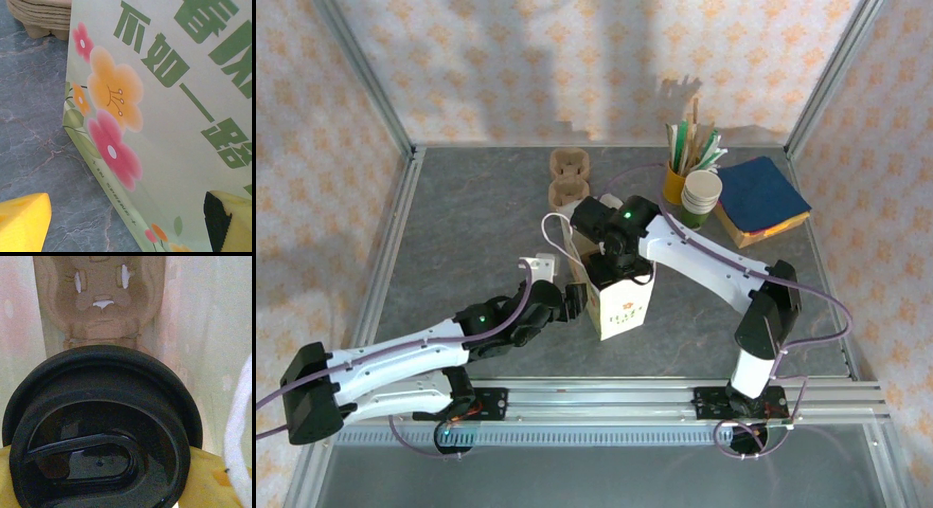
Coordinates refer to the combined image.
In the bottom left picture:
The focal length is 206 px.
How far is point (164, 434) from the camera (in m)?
0.074
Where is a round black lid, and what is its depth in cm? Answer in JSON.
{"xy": [101, 434], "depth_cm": 7.6}
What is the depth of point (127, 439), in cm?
7.4
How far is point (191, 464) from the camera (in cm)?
7.5
